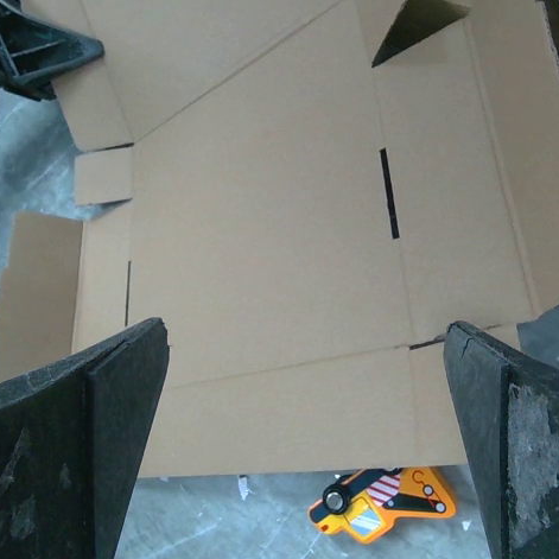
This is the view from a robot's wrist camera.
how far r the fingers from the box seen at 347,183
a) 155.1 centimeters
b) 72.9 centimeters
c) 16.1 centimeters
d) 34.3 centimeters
c)
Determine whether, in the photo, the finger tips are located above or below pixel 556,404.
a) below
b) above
b)
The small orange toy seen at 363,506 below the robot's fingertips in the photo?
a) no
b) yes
b)
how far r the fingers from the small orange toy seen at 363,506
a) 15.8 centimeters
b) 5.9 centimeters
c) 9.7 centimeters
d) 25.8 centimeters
a)
